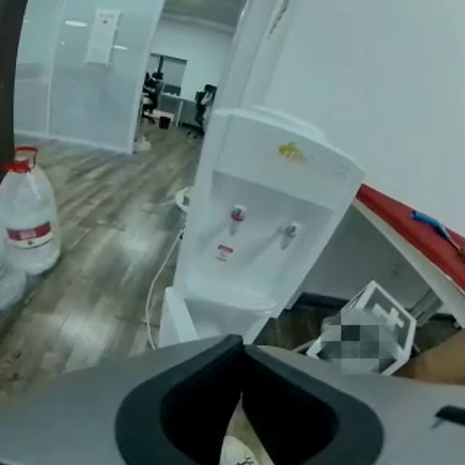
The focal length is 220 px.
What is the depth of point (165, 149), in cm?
306.9
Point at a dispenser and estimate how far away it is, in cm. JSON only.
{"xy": [261, 217], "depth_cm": 42.2}
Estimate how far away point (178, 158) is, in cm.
284.0
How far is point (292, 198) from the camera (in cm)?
39.2
